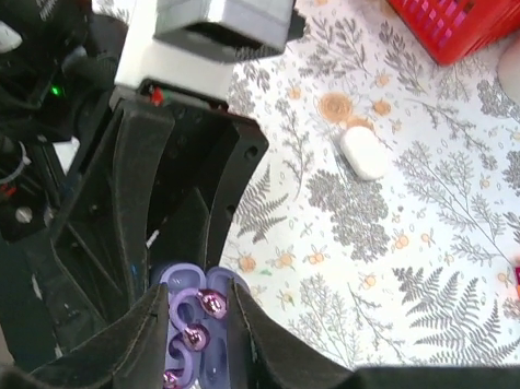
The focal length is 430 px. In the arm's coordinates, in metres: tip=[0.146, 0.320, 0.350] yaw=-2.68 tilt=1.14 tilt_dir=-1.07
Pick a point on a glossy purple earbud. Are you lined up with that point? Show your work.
Glossy purple earbud: at (214, 303)
Where the gripper would land if lowered straight down: (207, 307)
Error right in the picture ≈ 0.003 m
Error up in the picture ≈ 0.002 m
Picture right, in the arm's axes = (cos(yaw), sin(yaw)) = (cos(-2.68), sin(-2.68)) = (-0.895, -0.445)
Picture up, in the arm's axes = (-sin(yaw), cos(yaw)) = (0.445, -0.895)
Move = error right · picture right + error up · picture up = 0.003 · (-0.895, -0.445) + 0.002 · (0.445, -0.895) = (-0.002, -0.003) m
Goal = tip + move = (0.146, 0.320) + (-0.002, -0.003) = (0.144, 0.317) m
Length of the move = √((-0.002)² + (-0.003)²) = 0.004 m
Lined up (within 0.02 m)? 0.004 < 0.02, so yes
